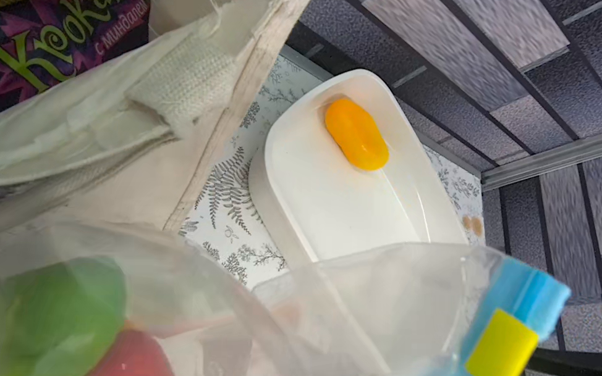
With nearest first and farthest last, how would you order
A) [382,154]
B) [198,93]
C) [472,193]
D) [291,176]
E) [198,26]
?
[198,93] → [198,26] → [291,176] → [382,154] → [472,193]

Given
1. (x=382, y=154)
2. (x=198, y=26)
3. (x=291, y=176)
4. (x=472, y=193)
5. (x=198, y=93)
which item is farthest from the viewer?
(x=472, y=193)

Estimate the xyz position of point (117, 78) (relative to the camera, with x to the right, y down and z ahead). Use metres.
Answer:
(-0.074, -0.043, 0.183)

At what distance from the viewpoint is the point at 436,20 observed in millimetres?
563

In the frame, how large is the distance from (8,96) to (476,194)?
80.3 centimetres

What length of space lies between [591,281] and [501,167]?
0.293 meters

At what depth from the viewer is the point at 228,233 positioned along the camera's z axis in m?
0.477

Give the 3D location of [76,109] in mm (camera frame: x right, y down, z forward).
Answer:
(-85, -29, 174)

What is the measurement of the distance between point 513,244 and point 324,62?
56.7cm

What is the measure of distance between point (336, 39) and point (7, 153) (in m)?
0.523

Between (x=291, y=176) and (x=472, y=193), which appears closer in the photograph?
(x=291, y=176)

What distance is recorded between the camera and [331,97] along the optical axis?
587 millimetres

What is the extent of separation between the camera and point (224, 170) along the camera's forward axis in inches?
19.45

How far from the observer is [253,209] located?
19.85 inches

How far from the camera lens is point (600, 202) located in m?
0.749

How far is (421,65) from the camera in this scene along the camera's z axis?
2.132 feet

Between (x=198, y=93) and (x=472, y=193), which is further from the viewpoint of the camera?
(x=472, y=193)

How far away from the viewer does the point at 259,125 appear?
0.541 metres

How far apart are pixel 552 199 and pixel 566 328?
244 mm

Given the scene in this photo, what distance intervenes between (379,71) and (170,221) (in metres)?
0.444

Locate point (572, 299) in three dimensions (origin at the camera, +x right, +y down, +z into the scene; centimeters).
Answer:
(52.4, 20.1, 74.7)

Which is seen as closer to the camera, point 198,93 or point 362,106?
point 198,93

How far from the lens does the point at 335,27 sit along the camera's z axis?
23.56 inches
